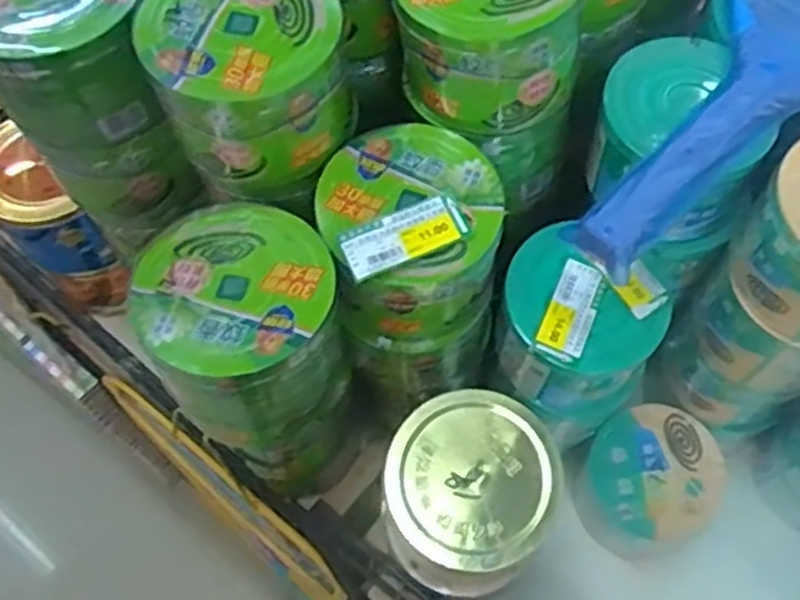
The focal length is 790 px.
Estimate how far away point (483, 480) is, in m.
0.59
